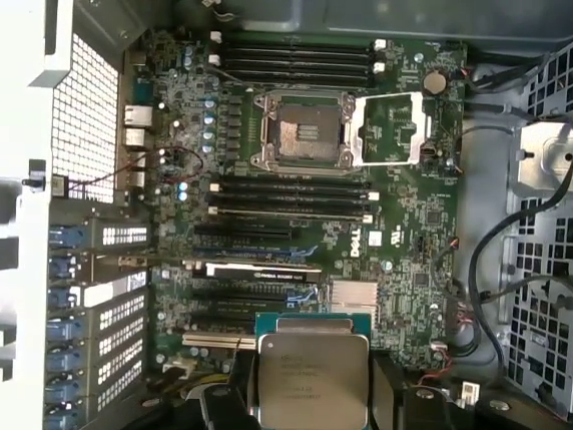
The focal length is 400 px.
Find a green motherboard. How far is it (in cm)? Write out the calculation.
Location: (303, 195)
Edge pixels: (148, 199), (456, 209)
Apparent size = sqrt((456 - 148)^2 + (209 - 199)^2) = 308 px
Physical size ≈ 29.0 cm
Depth = focal length * physical size / apparent size = 400 * 29.0 / 308 = 37.7 cm
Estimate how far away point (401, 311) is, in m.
0.374
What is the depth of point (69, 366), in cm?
25.7
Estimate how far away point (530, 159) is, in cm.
28.7
